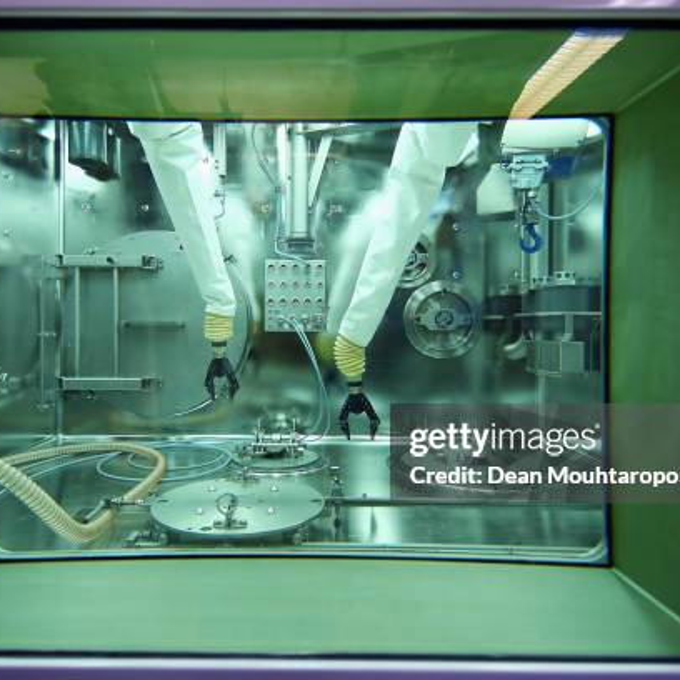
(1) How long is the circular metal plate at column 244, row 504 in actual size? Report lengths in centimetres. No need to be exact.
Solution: 60
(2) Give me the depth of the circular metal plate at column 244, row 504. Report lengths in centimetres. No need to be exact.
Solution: 212
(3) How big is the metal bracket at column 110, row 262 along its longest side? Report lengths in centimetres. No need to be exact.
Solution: 51
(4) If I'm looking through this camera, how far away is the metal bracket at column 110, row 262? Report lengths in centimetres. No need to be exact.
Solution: 284
